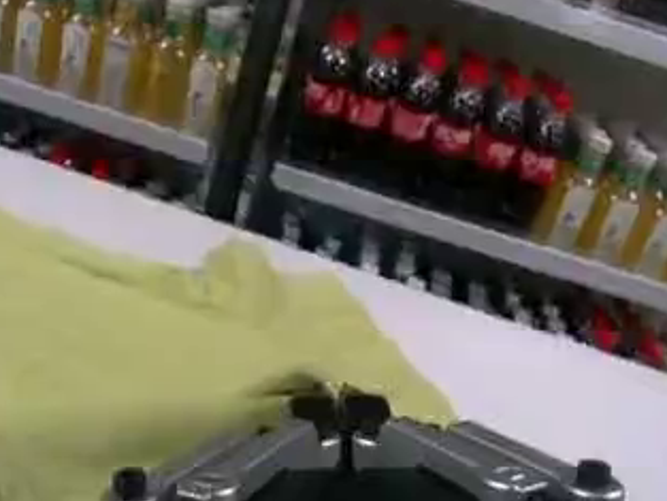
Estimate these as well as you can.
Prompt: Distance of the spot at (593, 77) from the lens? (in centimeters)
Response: 138 centimeters.

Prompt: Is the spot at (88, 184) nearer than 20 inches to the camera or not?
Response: No

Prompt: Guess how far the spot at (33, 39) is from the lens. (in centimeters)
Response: Its depth is about 113 centimeters.

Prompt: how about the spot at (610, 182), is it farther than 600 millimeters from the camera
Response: Yes

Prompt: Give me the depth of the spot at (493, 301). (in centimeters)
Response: Estimated at 132 centimeters.

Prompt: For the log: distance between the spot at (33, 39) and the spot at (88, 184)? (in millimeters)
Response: Close to 638 millimeters.

